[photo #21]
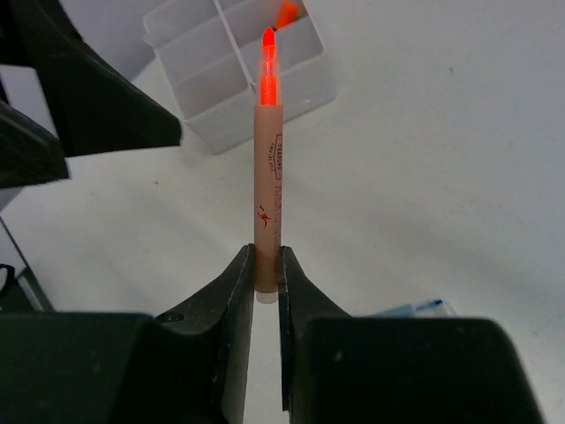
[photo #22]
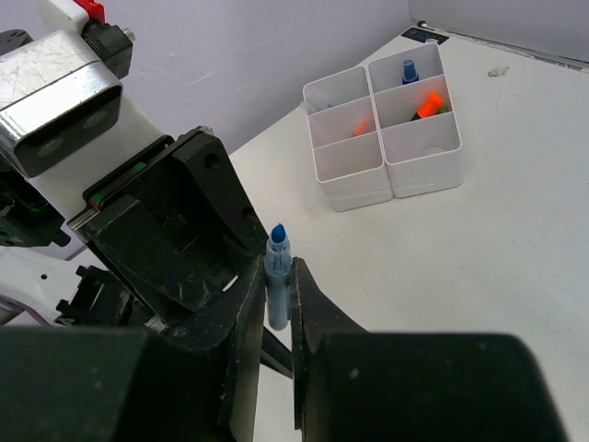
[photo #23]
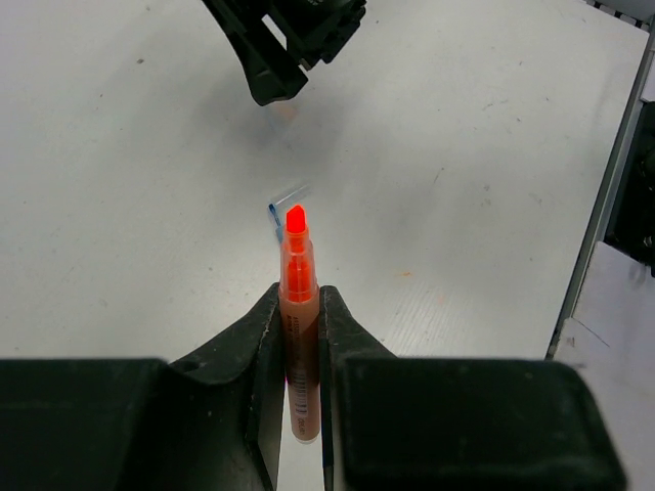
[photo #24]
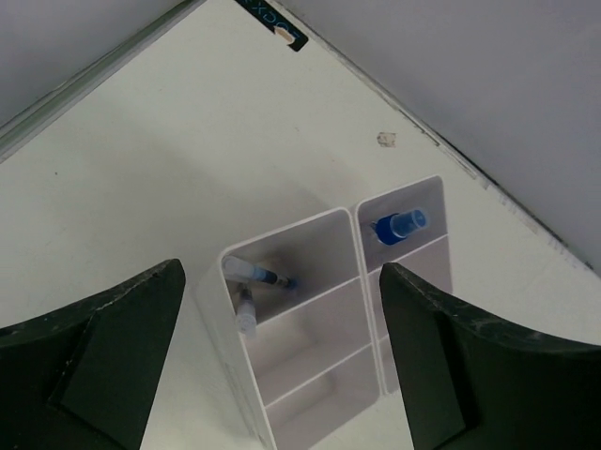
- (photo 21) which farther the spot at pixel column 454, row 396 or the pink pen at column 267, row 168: pink pen at column 267, row 168
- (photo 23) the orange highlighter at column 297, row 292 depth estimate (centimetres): 11
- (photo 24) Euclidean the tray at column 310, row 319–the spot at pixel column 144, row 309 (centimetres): 24
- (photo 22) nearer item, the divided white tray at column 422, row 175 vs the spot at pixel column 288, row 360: spot at pixel column 288, row 360
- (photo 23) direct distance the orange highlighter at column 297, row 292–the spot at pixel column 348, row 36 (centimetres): 25
